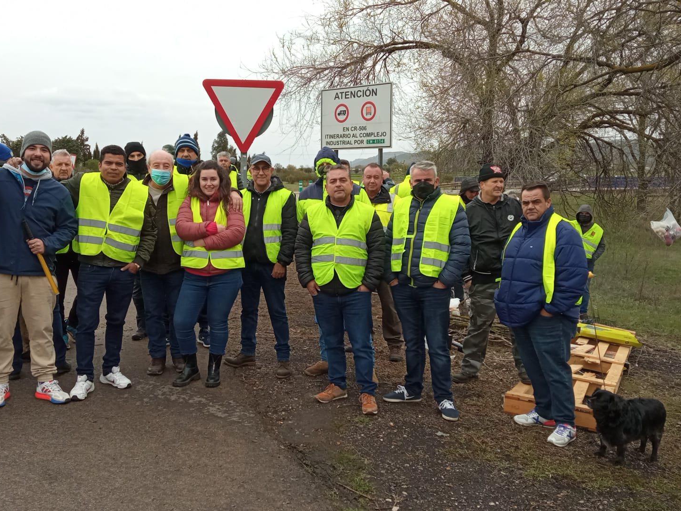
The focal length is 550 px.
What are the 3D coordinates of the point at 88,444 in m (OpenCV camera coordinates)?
(-1.70, 1.27, 3.58)

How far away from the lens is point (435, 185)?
177 inches

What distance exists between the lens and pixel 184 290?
4763 millimetres

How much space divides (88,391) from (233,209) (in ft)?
6.49

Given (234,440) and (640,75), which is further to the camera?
(640,75)

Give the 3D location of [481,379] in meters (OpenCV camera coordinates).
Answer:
(1.38, 1.22, 5.46)

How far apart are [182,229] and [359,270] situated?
156 cm

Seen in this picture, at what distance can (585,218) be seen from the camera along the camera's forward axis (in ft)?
25.9

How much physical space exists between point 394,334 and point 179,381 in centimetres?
246

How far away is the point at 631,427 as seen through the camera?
372 centimetres

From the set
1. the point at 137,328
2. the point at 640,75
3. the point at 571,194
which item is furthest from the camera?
the point at 571,194

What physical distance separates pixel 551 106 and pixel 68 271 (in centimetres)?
672

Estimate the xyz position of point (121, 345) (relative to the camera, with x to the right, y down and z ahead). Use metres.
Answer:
(-2.30, 0.94, 5.59)

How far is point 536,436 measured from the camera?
4.17m

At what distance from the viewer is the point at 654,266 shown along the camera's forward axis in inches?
528

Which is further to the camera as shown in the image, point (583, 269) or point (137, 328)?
point (137, 328)

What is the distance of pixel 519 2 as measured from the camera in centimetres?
831

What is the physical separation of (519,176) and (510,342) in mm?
2958

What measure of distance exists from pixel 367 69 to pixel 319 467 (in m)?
8.23

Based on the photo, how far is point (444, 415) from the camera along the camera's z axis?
4384mm

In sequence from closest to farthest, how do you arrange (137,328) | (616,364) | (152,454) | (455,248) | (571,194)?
1. (152,454)
2. (455,248)
3. (616,364)
4. (137,328)
5. (571,194)

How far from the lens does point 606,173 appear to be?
10.1m

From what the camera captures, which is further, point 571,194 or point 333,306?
point 571,194
